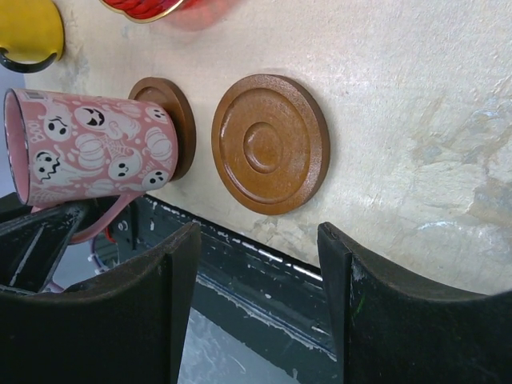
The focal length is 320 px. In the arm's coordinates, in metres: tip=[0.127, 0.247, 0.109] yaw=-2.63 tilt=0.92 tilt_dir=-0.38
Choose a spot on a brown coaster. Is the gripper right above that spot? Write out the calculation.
Brown coaster: at (270, 146)
Where the gripper would land: (347, 194)
Offset right in the image ≈ -0.060 m
Offset up in the image ≈ 0.032 m
Image right, in the arm's axes = (cos(yaw), sin(yaw)) = (cos(-2.63), sin(-2.63)) = (-0.872, -0.490)
Image up, in the arm's axes = (-sin(yaw), cos(yaw)) = (0.490, -0.872)
Move = offset right × image right + offset up × image up = -0.060 × (-0.872, -0.490) + 0.032 × (0.490, -0.872) = (0.068, 0.001) m
New position = tip + move = (0.127, 0.247) + (0.068, 0.001) = (0.195, 0.248) m
Distance to move = √(0.068² + 0.001²) = 0.068 m
Lined up (within 0.02 m)? 0.068 ≥ 0.02, so no
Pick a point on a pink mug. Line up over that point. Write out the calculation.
Pink mug: at (77, 147)
Where the gripper would land: (347, 194)
Offset right in the image ≈ -0.162 m
Offset up in the image ≈ 0.032 m
Image right, in the arm's axes = (cos(yaw), sin(yaw)) = (cos(-2.63), sin(-2.63)) = (-0.872, -0.490)
Image up, in the arm's axes = (-sin(yaw), cos(yaw)) = (0.490, -0.872)
Move = offset right × image right + offset up × image up = -0.162 × (-0.872, -0.490) + 0.032 × (0.490, -0.872) = (0.157, 0.051) m
New position = tip + move = (0.127, 0.247) + (0.157, 0.051) = (0.284, 0.298) m
Distance to move = √(0.157² + 0.051²) = 0.165 m
Already lined up (within 0.02 m)? 0.165 ≥ 0.02, so no
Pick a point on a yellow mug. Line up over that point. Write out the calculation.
Yellow mug: at (30, 23)
Where the gripper would land: (347, 194)
Offset right in the image ≈ -0.403 m
Offset up in the image ≈ 0.173 m
Image right, in the arm's axes = (cos(yaw), sin(yaw)) = (cos(-2.63), sin(-2.63)) = (-0.872, -0.490)
Image up, in the arm's axes = (-sin(yaw), cos(yaw)) = (0.490, -0.872)
Move = offset right × image right + offset up × image up = -0.403 × (-0.872, -0.490) + 0.173 × (0.490, -0.872) = (0.436, 0.047) m
New position = tip + move = (0.127, 0.247) + (0.436, 0.047) = (0.563, 0.294) m
Distance to move = √(0.436² + 0.047²) = 0.439 m
Already lined up (within 0.02 m)? 0.439 ≥ 0.02, so no
